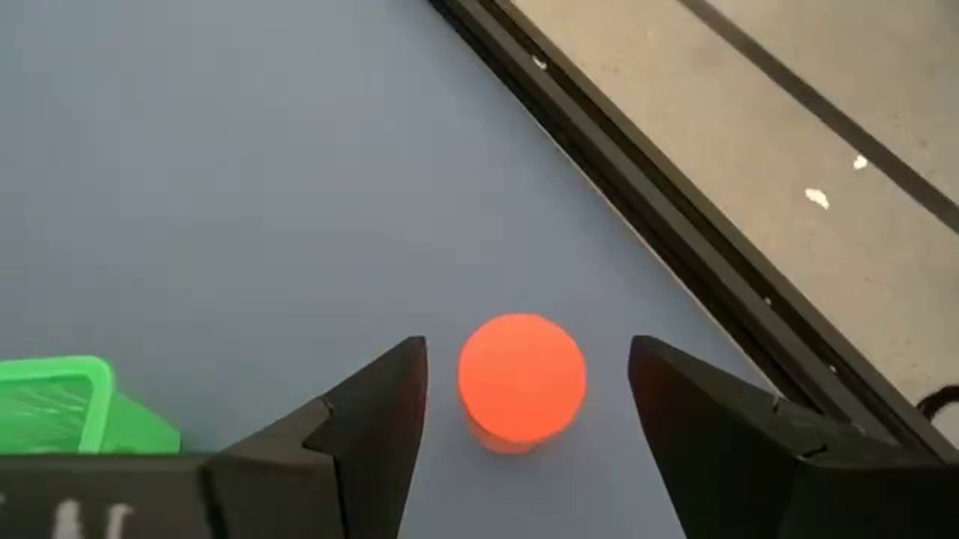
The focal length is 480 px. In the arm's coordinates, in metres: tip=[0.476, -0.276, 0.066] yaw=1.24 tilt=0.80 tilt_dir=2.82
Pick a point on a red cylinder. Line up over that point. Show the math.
Red cylinder: pixel (520, 379)
Where the gripper would land: (528, 353)
Gap right in the picture ~ -0.003 m
Gap up in the picture ~ -0.007 m
Picture right, in the arm's axes = (cos(yaw), sin(yaw)) = (cos(1.24), sin(1.24)) = (0.325, 0.946)
Picture up, in the arm's axes = (-sin(yaw), cos(yaw)) = (-0.946, 0.325)
Move = gap right * picture right + gap up * picture up = -0.003 * (0.325, 0.946) + (-0.007) * (-0.946, 0.325) = (0.006, -0.005) m
Target = tip + move = (0.476, -0.276) + (0.006, -0.005) = (0.482, -0.281) m
Distance to move = sqrt(0.006**2 + (-0.005)**2) = 0.008 m
Lined up already (within 0.02 m)? 0.008 < 0.02, so yes
